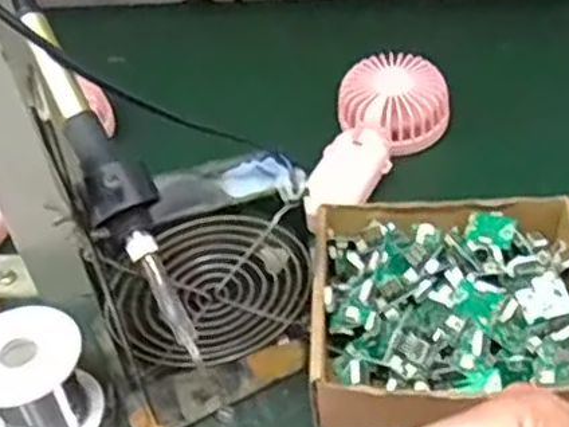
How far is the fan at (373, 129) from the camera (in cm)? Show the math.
Edges: (303, 208), (448, 86)
True size ≈ 15.0 cm
Size in the image = √((448 − 303)² + (208 − 86)²) = 189 px
Focal length ≈ 820 px
Depth = focal length × true size / size in the image = 820 × 15.0 / 189 = 65.1 cm
